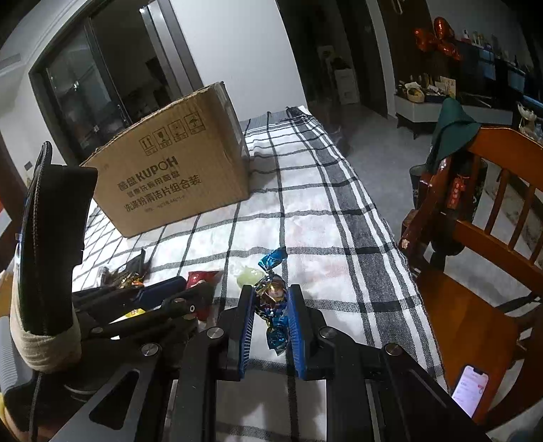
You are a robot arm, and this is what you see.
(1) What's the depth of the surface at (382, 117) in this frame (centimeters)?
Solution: 227.7 centimeters
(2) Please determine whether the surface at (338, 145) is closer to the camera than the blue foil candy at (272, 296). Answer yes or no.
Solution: no
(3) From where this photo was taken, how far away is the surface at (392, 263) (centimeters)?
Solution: 15.6 centimeters
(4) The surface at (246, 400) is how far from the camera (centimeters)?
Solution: 11.1 centimeters
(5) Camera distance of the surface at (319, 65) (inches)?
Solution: 111.3 inches
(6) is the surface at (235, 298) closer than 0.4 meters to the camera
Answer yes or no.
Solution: yes
